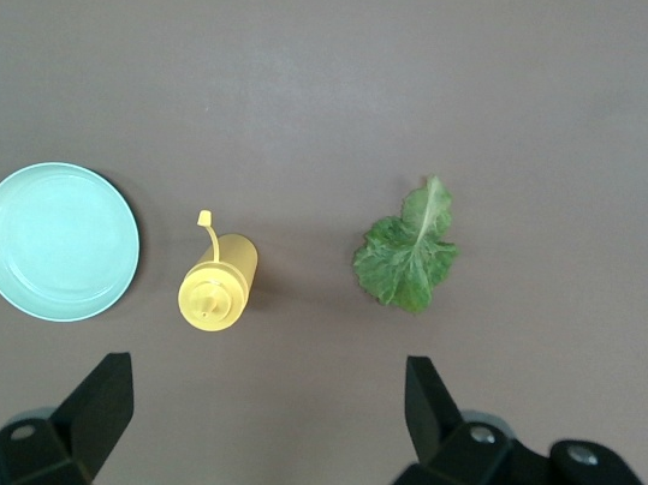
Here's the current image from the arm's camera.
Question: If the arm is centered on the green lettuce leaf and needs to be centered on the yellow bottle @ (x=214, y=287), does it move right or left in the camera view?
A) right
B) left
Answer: B

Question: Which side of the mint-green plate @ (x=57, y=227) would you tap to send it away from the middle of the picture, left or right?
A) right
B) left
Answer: A

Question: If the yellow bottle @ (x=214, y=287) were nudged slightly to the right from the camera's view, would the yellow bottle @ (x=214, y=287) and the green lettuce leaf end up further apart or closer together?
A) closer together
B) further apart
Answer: A

